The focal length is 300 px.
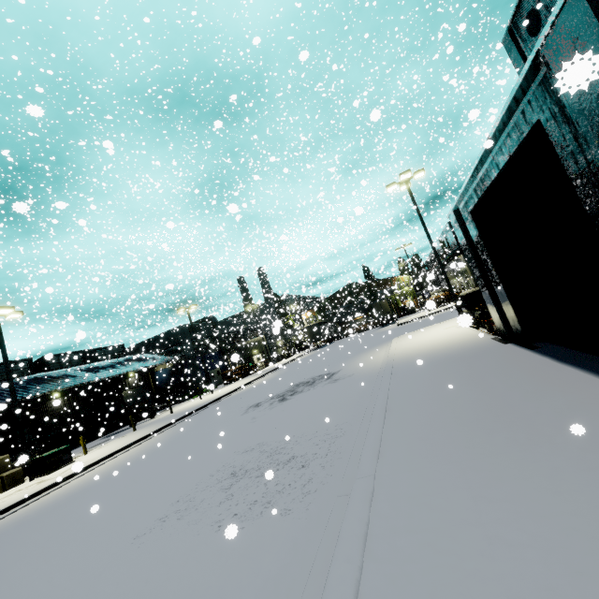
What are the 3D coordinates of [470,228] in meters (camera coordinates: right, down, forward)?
(5.80, -2.40, 10.16)

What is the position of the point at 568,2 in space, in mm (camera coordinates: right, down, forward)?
(2880, -3180, 3205)

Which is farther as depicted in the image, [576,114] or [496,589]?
[576,114]

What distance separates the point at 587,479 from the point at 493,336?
963cm

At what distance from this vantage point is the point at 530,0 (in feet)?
48.9

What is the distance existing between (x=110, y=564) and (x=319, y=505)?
4.01 meters

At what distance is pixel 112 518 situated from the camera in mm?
7562

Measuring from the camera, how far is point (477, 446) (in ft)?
14.7

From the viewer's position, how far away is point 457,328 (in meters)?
16.9

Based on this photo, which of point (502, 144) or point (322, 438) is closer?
point (502, 144)

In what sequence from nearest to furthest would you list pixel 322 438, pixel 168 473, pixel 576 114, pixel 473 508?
pixel 473 508
pixel 576 114
pixel 322 438
pixel 168 473

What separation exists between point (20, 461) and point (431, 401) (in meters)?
7.67

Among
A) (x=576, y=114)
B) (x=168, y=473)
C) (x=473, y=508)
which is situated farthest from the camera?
(x=168, y=473)

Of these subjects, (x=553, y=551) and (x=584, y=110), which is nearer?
(x=553, y=551)

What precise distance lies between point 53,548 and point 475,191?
1395 centimetres

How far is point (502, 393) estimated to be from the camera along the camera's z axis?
20.1ft

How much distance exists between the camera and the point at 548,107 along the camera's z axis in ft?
14.4

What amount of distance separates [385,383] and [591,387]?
5.69 m

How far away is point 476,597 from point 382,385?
785cm

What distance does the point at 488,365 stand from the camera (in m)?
8.27

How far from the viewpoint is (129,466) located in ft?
42.0

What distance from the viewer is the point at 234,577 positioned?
3963mm

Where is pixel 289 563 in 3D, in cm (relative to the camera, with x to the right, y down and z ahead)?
(-13, 340, 385)
